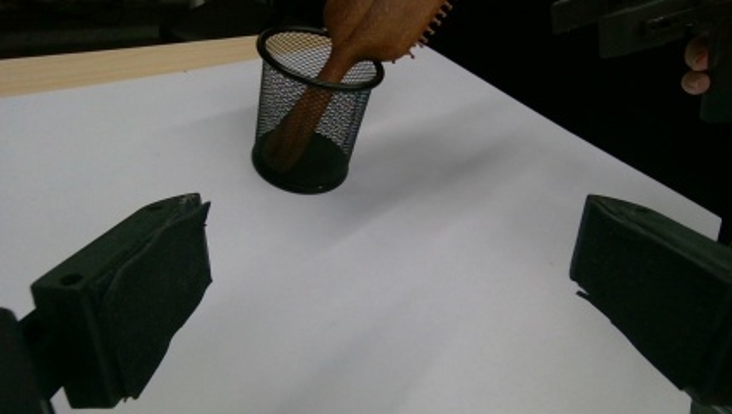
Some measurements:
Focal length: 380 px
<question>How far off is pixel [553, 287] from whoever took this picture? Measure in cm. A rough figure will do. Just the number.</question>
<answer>30</answer>
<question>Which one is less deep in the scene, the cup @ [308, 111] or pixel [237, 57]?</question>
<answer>cup @ [308, 111]</answer>
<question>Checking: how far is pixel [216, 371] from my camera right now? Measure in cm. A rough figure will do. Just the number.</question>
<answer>19</answer>
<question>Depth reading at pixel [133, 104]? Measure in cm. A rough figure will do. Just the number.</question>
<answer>32</answer>
